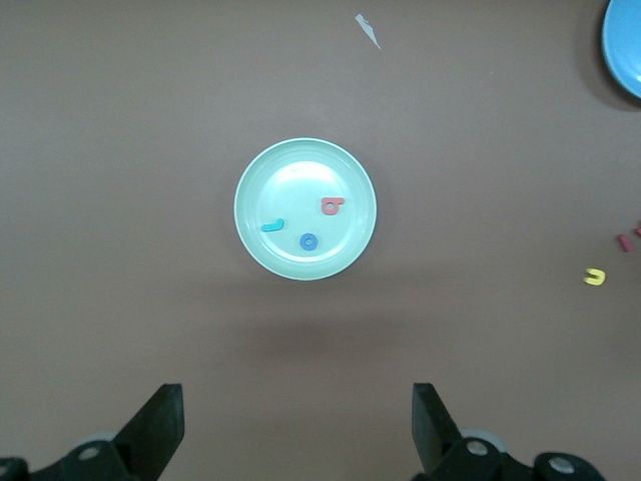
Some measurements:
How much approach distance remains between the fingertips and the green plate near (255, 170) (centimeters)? 38.8 cm
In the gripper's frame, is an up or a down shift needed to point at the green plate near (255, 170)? up
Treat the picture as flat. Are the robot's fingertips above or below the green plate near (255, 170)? below
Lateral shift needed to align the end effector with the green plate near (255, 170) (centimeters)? 8.5 cm to the left
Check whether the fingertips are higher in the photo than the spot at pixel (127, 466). yes
